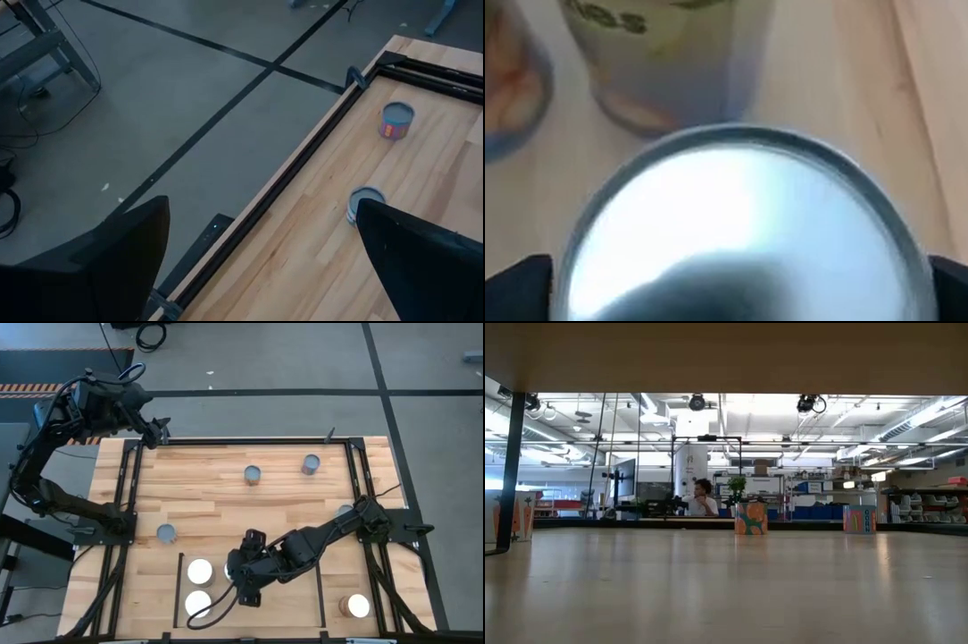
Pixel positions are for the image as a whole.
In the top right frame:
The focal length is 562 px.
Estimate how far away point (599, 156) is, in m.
0.21
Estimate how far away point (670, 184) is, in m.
0.10
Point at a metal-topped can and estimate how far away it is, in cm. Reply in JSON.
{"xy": [737, 295], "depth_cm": 9.6}
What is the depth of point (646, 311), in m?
0.10
